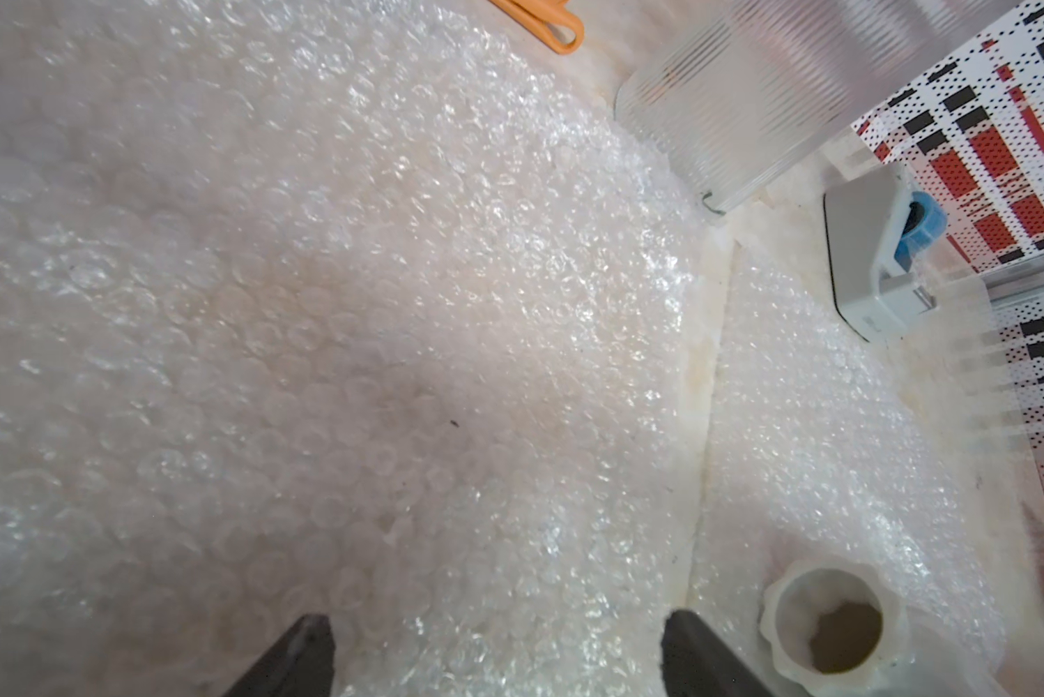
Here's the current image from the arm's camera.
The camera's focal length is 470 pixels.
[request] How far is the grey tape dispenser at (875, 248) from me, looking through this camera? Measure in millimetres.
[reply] 328 millimetres
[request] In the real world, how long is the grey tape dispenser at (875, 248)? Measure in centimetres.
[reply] 11.8 centimetres
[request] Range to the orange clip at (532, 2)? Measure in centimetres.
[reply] 21.5 centimetres
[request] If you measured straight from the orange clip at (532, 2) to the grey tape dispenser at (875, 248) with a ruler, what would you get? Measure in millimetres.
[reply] 286 millimetres
